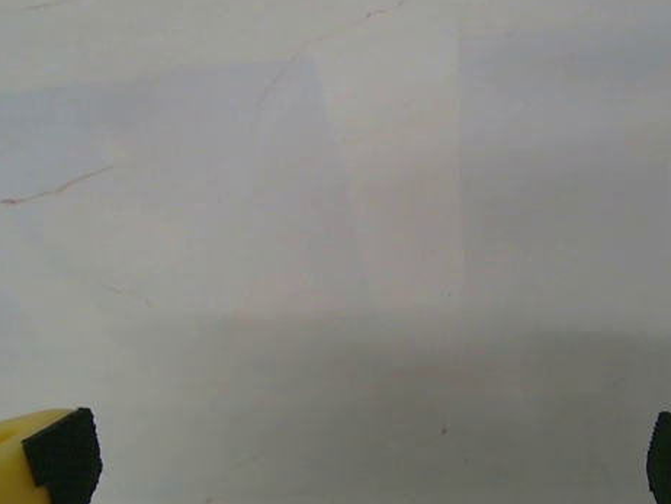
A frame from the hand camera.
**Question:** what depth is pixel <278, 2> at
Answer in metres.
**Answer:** 0.306 metres.

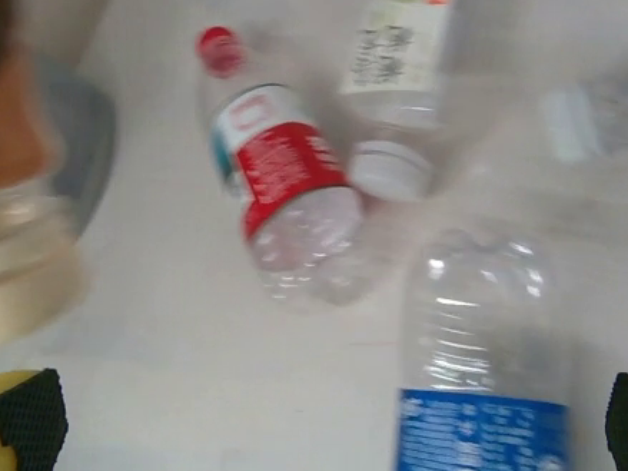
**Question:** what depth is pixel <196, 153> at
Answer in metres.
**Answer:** 0.431 metres.

